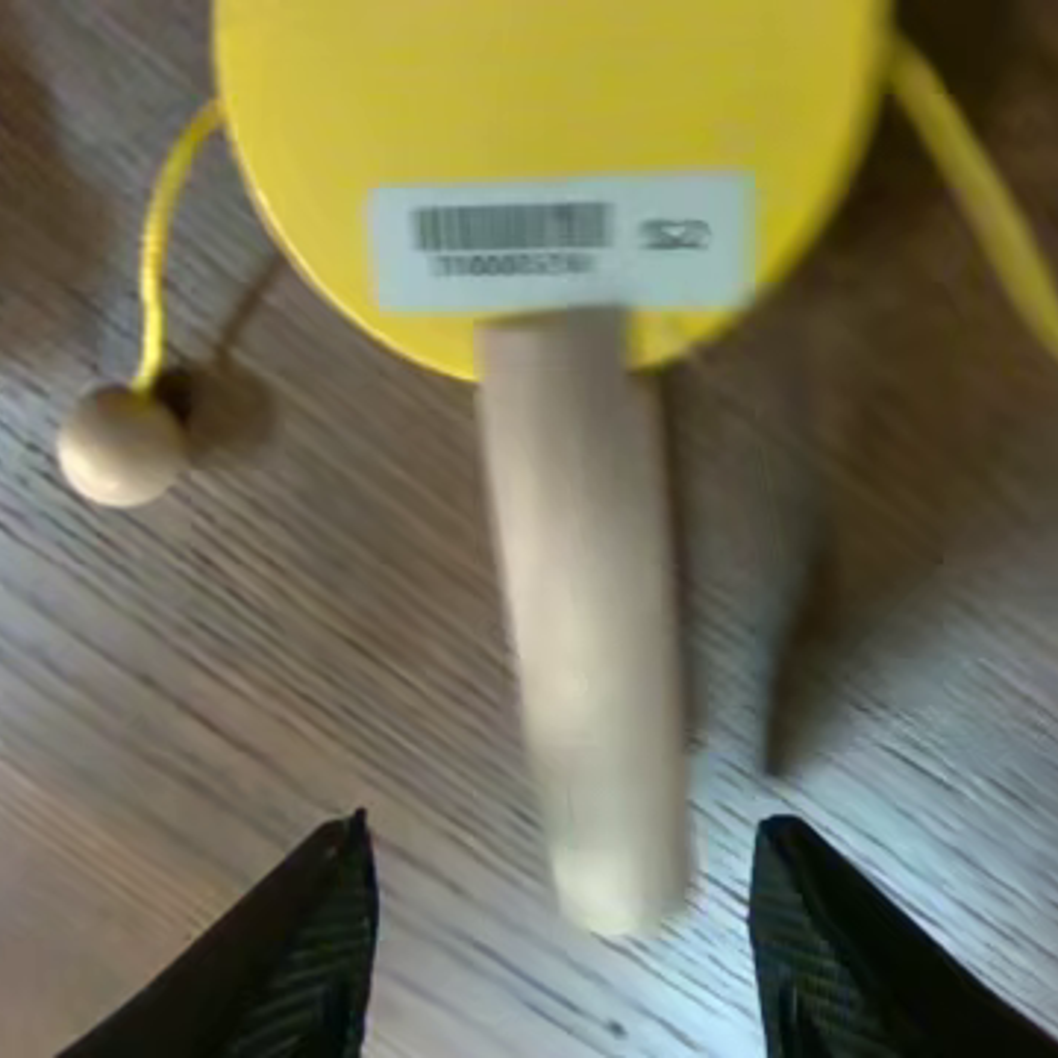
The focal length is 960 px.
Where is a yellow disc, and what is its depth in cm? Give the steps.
Location: (562, 104)
Opposite edges: (254, 189), (841, 189)
Span in pixels = 841 - 254 = 587 px
Real span ~ 4.5 cm
Distance from the camera = focal length * real span / span in pixels = 960 * 4.5 / 587 = 7.4 cm
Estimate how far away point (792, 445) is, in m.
0.09
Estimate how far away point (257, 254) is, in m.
0.09
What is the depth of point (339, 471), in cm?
10.1
